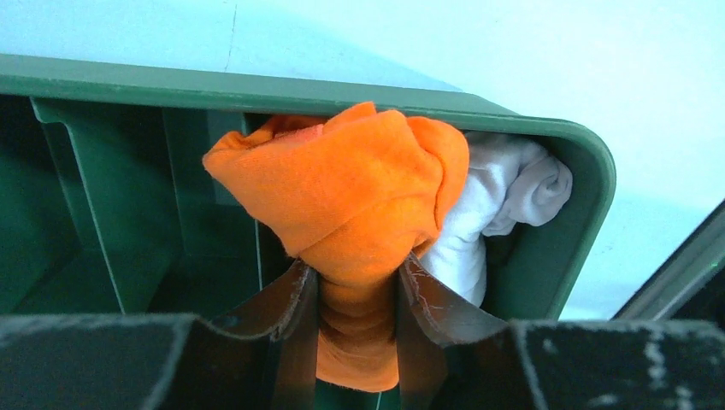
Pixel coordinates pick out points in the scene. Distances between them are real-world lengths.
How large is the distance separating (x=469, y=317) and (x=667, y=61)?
195mm

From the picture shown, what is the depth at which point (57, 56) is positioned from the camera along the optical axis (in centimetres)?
16.1

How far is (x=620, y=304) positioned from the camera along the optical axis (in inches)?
10.55

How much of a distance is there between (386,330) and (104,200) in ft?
0.405

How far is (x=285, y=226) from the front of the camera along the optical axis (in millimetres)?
105

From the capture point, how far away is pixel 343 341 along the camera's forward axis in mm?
127

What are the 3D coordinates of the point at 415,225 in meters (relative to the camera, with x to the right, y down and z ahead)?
(0.015, 0.006, 0.109)

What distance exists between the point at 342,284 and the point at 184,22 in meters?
0.134

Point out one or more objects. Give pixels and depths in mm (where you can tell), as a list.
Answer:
- orange roll (342, 188): 98 mm
- green tray (547, 137)

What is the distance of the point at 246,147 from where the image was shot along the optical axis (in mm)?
107

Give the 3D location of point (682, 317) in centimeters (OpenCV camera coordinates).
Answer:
(23.5, 8.3, 26.9)

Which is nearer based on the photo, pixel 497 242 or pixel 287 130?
pixel 287 130

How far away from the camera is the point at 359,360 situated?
131 mm

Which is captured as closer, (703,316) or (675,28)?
(675,28)

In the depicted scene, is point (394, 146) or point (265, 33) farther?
point (265, 33)

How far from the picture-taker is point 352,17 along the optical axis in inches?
6.42

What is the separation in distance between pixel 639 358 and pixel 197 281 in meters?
0.209

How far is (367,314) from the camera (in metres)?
0.123
